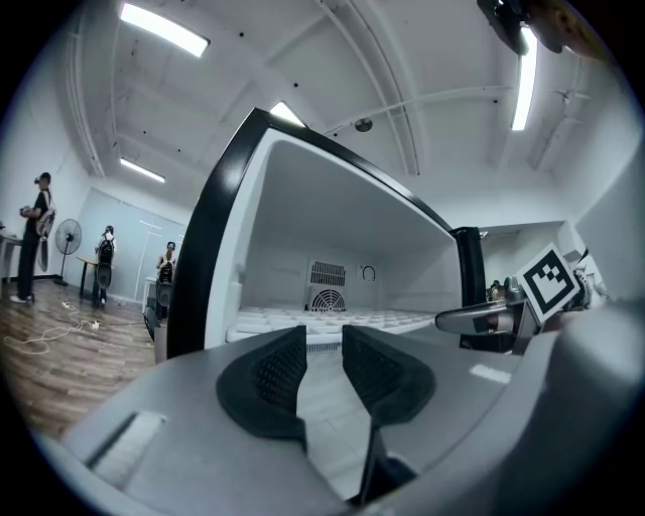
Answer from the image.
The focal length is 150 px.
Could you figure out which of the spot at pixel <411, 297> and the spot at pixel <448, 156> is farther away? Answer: The spot at pixel <448, 156>.
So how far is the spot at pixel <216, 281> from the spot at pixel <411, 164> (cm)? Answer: 312.7 cm.
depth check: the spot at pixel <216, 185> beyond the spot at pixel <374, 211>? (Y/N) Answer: N.
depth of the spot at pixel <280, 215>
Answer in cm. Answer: 21.3 cm.
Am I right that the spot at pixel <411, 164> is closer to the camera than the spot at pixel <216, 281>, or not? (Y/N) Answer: N.
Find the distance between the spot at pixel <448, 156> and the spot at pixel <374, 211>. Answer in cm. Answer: 302.0 cm.
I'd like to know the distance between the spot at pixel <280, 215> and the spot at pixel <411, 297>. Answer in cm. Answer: 33.2 cm.
